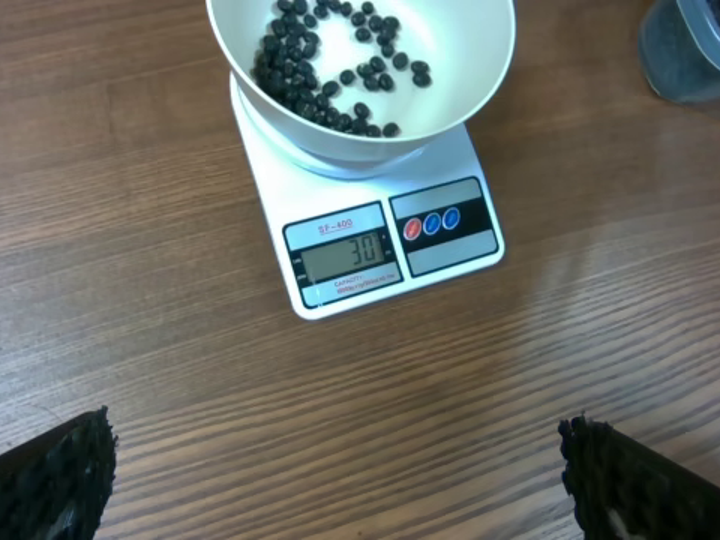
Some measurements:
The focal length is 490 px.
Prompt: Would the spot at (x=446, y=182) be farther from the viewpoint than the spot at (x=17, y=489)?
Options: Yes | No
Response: Yes

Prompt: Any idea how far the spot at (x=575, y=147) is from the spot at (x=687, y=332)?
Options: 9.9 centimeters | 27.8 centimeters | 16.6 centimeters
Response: 16.6 centimeters

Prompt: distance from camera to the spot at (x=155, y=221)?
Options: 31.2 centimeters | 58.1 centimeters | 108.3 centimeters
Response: 31.2 centimeters

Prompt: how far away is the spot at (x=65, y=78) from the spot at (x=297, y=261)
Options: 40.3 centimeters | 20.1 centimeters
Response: 20.1 centimeters

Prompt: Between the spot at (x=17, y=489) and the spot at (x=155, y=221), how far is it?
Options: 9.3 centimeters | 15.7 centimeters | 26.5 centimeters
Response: 26.5 centimeters

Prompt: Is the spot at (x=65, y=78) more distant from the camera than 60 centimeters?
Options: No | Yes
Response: No

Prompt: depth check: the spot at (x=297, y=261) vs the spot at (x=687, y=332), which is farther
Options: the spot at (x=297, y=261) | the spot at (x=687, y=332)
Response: the spot at (x=687, y=332)

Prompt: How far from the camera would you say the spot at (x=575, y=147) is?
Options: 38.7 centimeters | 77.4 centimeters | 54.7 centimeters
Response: 38.7 centimeters

